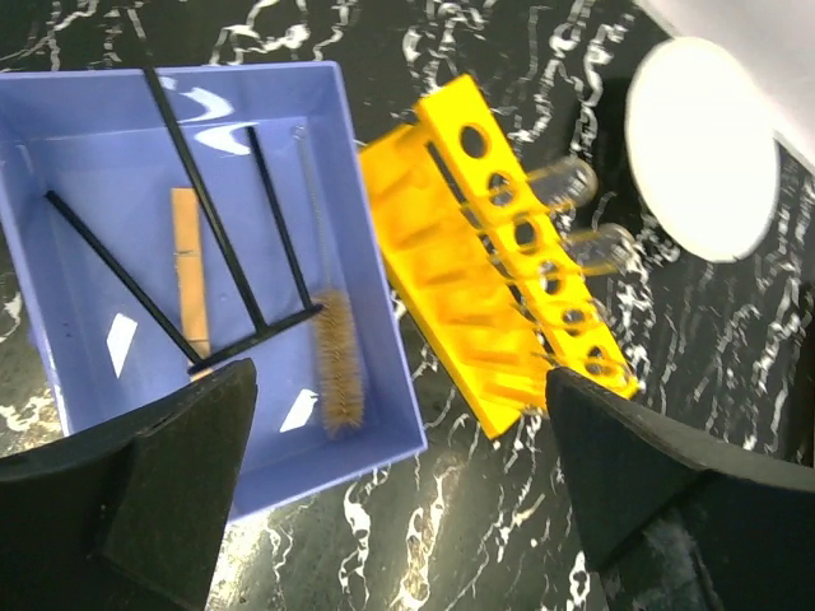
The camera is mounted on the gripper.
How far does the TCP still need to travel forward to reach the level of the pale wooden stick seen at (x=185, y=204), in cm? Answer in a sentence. Only counting the approach direction, the pale wooden stick seen at (x=185, y=204) is forward of the fingertip plane by 15.3 centimetres.
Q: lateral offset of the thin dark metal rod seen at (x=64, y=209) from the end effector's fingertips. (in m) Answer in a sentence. Measured left/right from the fingertips, the thin dark metal rod seen at (x=64, y=209) sits 0.190 metres to the left.
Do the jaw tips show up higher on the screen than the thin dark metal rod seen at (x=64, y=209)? No.
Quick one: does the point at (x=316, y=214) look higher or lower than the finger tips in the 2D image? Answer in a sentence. The point at (x=316, y=214) is higher in the 2D image.
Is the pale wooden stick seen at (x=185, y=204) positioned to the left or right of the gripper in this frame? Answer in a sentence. Horizontally, the pale wooden stick seen at (x=185, y=204) is offset from the gripper to the left.
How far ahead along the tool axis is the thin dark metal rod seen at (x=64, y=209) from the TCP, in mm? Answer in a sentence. The forward offset of the thin dark metal rod seen at (x=64, y=209) from the gripper's fingertips along the tool axis is 136 millimetres.
